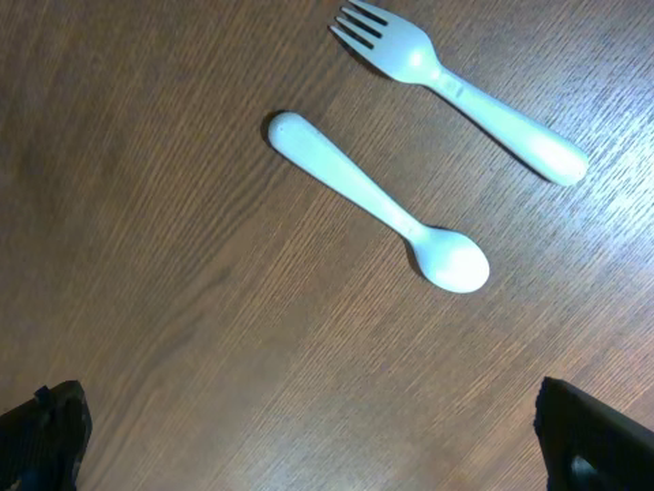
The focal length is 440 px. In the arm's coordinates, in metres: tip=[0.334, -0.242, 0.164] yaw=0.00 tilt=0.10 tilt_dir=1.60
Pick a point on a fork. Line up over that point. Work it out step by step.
Fork: pixel (394, 45)
Spot straight below the gripper: (304, 207)
Error right in the image ~ 0.044 m
Error up in the image ~ 0.085 m
Image right, in the arm's axes = (cos(yaw), sin(yaw)) = (cos(0.00), sin(0.00)) = (1.000, 0.000)
Image up, in the arm's axes = (-sin(yaw), cos(yaw)) = (0.000, 1.000)
Move = error right * image right + error up * image up = 0.044 * (1.000, 0.000) + 0.085 * (0.000, 1.000) = (0.044, 0.085) m
Goal = tip + move = (0.334, -0.242) + (0.044, 0.085) = (0.378, -0.157) m
Distance to move = sqrt(0.044**2 + 0.085**2) = 0.096 m
Lined up already (within 0.02 m)? 0.096 >= 0.02, so no
